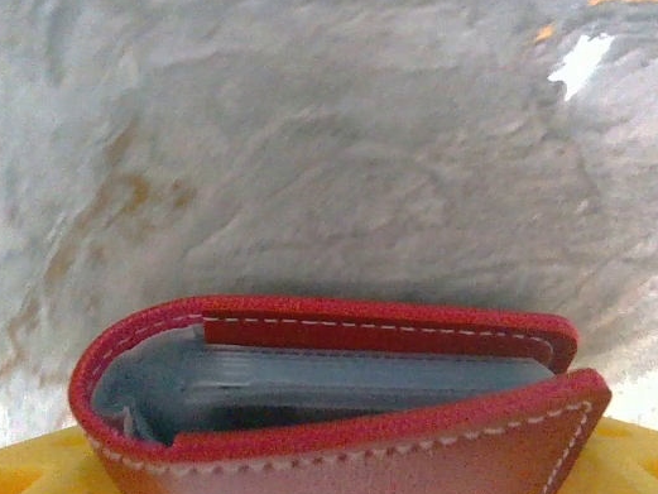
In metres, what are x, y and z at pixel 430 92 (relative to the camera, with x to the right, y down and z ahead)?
(0.013, -0.020, 0.065)

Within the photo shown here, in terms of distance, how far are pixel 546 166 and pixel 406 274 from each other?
27 mm

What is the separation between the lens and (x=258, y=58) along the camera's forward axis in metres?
0.063

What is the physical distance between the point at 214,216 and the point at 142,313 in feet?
0.063

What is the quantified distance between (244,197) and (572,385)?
52 mm

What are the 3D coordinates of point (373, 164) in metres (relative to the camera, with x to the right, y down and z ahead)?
(0.006, -0.012, 0.071)

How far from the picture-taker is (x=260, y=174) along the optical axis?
7.3 cm

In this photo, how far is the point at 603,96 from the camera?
6.4cm

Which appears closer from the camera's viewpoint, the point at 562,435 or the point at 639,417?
the point at 562,435

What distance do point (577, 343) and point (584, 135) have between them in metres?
0.037

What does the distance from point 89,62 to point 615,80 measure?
0.069 meters

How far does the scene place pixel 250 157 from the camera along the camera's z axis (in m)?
0.071

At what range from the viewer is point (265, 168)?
72 millimetres

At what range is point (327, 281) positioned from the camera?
0.084 m

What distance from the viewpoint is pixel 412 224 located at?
0.077m

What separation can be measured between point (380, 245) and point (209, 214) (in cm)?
2.8

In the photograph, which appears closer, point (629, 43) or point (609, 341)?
point (629, 43)

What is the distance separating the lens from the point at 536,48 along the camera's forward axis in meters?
0.061

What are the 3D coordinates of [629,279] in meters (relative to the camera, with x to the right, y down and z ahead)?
(0.051, 0.006, 0.082)

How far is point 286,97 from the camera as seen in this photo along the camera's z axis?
0.066 m
